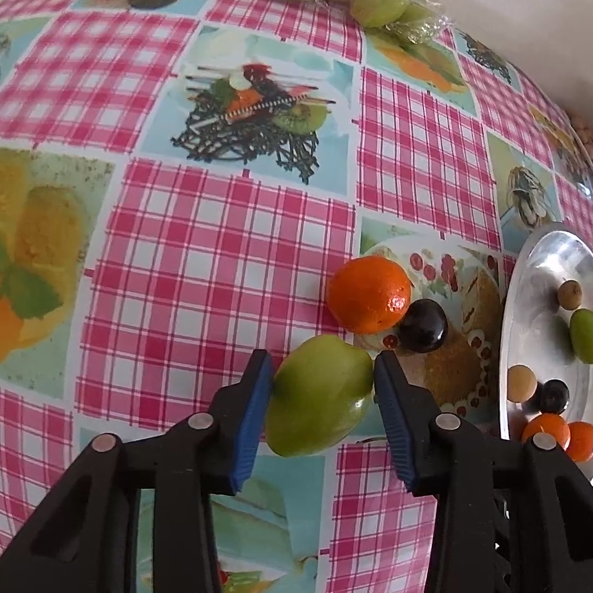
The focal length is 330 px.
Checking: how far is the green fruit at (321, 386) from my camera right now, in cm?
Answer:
11.2 centimetres.
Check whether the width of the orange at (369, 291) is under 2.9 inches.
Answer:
Yes.
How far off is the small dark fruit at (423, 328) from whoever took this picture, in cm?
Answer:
15.6 centimetres.
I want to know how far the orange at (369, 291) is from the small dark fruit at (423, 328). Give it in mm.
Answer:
42 millimetres.
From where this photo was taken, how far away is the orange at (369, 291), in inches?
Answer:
5.3 inches.
